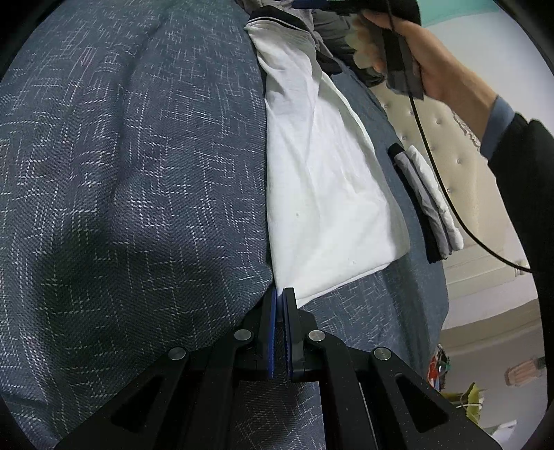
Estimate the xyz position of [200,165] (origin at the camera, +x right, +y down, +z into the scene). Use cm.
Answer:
(-4.1, -3.8, 10.3)

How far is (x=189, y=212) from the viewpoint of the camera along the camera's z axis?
94mm

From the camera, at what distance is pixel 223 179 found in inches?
4.41

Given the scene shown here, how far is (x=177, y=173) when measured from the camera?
92 mm

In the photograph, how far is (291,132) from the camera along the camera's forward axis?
0.511 ft

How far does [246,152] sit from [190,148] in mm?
38

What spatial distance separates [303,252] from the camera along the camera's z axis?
0.456 feet

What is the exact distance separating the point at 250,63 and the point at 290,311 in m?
0.217

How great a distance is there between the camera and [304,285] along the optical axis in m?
0.134

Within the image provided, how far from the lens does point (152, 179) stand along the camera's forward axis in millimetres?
82

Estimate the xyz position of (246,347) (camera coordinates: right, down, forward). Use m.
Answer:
(-0.013, 0.042, 0.076)

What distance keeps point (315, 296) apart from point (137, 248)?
11.4 cm

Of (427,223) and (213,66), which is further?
(427,223)

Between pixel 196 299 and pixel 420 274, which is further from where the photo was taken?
pixel 420 274

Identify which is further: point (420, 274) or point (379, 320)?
point (420, 274)

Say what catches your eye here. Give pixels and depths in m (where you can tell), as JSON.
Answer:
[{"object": "white shirt", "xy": [321, 180]}, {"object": "blue bedspread", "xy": [131, 180], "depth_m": 0.074}]

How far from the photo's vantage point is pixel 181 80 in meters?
0.098

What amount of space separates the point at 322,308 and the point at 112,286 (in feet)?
0.438
